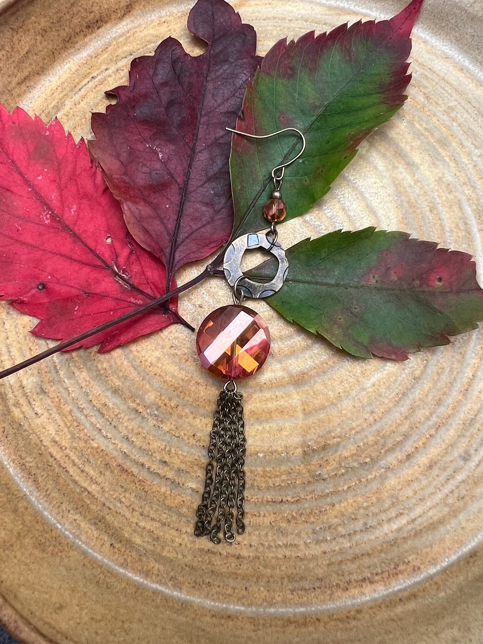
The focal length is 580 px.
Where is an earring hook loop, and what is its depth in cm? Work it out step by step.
Pixel: (282, 165)
Opposite edges: (225, 127), (289, 164)
Span in pixels = √((289 − 225)² + (164 − 127)²) = 74 px
Physical span ≈ 1.8 cm
Depth = focal length × physical span / span in pixels = 580 × 1.8 / 74 = 14.1 cm
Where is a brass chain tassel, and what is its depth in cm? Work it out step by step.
Pixel: (224, 470)
Opposite edges: (218, 542), (232, 380)
Span in pixels = √((232 − 218)² + (542 − 380)²) = 163 px
Physical span ≈ 3.8 cm
Depth = focal length × physical span / span in pixels = 580 × 3.8 / 163 = 13.5 cm
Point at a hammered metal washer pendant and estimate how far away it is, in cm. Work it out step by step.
Pixel: (236, 265)
Opposite edges: (234, 239), (274, 292)
Span in pixels = √((274 − 234)² + (292 − 239)²) = 66 px
Physical span ≈ 1.6 cm
Depth = focal length × physical span / span in pixels = 580 × 1.6 / 66 = 14.1 cm
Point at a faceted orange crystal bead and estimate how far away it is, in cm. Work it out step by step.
Pixel: (233, 342)
Opposite edges: (206, 368), (261, 315)
Span in pixels = √((261 − 206)² + (368 − 315)²) = 76 px
Physical span ≈ 1.8 cm
Depth = focal length × physical span / span in pixels = 580 × 1.8 / 76 = 13.7 cm
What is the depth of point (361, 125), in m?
0.139
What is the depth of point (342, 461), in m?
0.137
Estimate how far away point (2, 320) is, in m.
0.140
